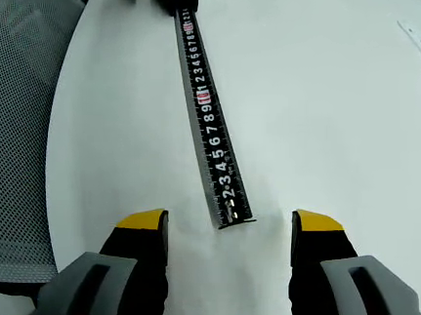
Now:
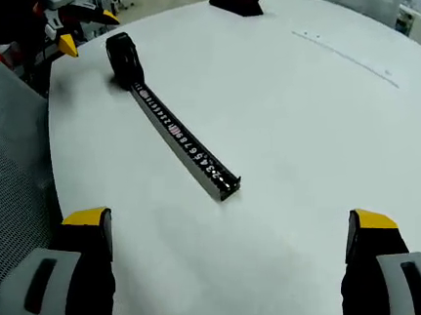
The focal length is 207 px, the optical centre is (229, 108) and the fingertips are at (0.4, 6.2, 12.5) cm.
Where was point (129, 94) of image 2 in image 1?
[172, 21]
